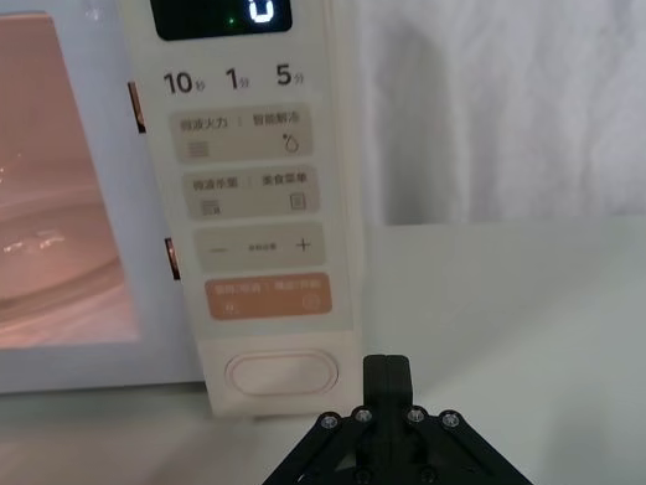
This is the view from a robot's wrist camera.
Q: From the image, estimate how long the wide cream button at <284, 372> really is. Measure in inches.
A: 2.2 in
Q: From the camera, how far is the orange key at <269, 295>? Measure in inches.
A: 9.2 in
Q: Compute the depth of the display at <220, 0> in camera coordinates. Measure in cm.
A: 18.5 cm
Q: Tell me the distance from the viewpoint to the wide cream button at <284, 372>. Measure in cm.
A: 25.2 cm
